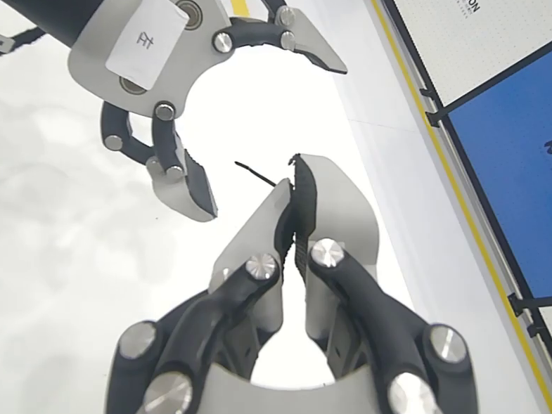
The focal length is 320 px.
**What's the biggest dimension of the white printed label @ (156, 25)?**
~4.0 centimeters

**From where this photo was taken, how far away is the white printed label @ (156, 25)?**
~13.6 centimeters

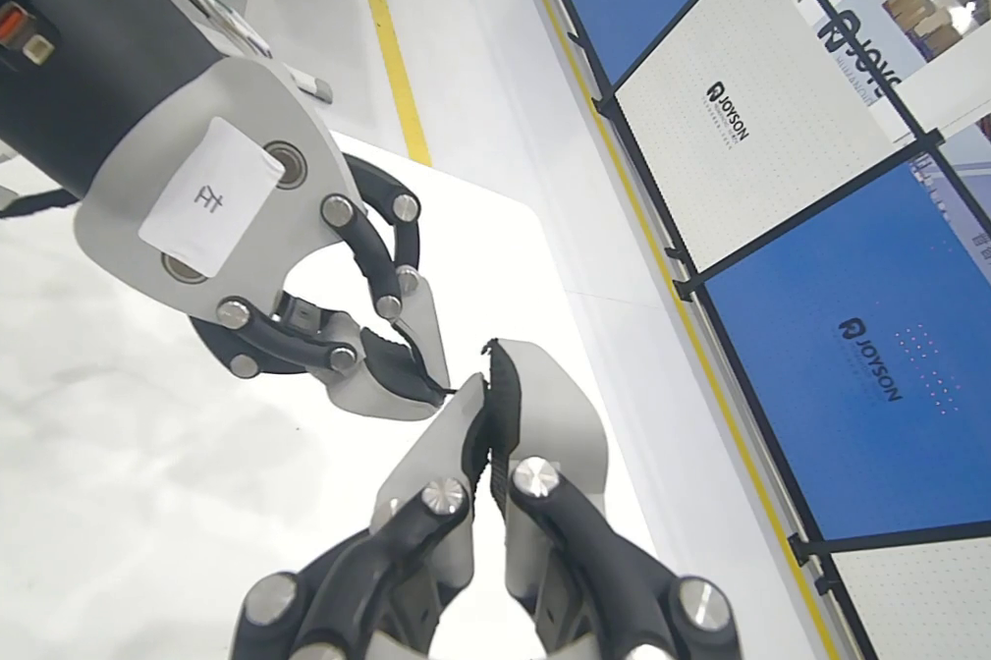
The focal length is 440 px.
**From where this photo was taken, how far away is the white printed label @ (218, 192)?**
~12.1 centimeters

